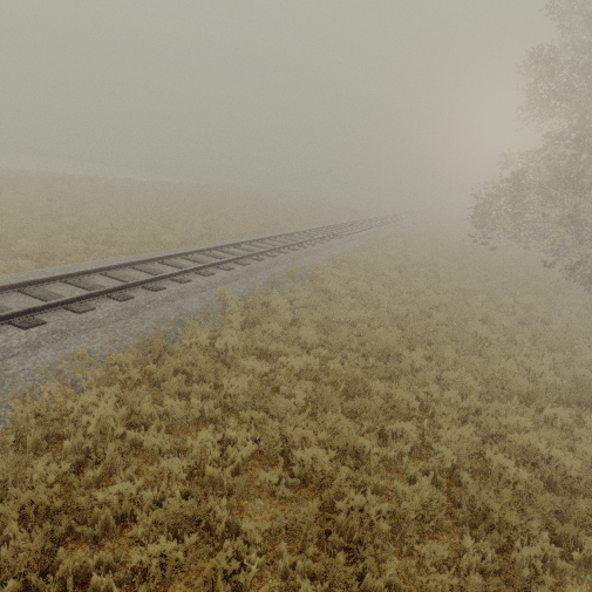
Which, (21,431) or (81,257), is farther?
(81,257)

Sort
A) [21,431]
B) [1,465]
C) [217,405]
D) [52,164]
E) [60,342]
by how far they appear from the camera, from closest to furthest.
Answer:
[1,465], [21,431], [217,405], [60,342], [52,164]

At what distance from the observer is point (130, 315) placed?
360 inches

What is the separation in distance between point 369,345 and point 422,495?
5.06m

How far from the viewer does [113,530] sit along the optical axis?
14.7 ft

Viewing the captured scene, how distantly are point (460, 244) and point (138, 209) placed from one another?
77.6ft

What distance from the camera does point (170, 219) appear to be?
24160mm

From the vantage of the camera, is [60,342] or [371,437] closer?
[371,437]

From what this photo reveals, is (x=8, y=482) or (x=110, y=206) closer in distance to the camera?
(x=8, y=482)

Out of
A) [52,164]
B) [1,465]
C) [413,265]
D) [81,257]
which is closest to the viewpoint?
[1,465]

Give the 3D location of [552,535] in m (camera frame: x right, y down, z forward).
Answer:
(3.64, 3.39, 5.00)

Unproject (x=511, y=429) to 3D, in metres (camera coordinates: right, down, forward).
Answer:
(4.07, 2.52, 6.74)

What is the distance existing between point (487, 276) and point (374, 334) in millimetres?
11875

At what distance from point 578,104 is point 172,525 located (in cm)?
2107

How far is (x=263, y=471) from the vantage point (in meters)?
5.23

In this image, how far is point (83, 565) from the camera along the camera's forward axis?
13.1 ft

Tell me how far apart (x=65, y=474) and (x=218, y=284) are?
7.41 metres

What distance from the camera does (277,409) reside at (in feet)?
22.1

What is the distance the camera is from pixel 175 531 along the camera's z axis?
439 cm

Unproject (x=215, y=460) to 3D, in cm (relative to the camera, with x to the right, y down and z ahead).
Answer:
(-123, 254, 585)

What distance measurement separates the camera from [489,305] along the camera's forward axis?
14.5 meters
